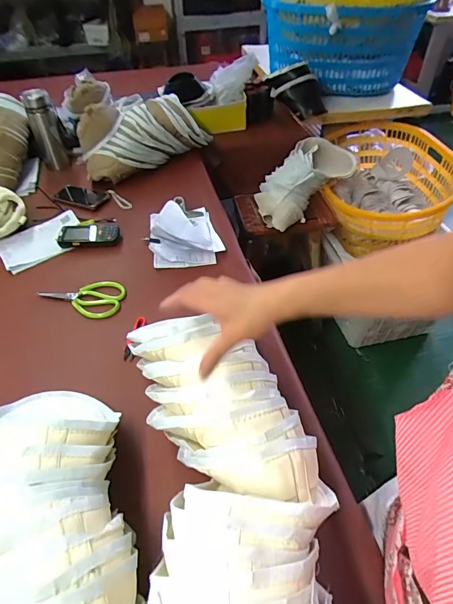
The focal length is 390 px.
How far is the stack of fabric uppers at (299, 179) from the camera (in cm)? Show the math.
Endpoints: (266, 226), (345, 149)
Real span ≈ 38.6 cm
Apparent span = √((345 - 266)² + (226 - 149)²) = 110 px
Distance = focal length × real span / apparent span = 390 × 38.6 / 110 = 136.9 cm
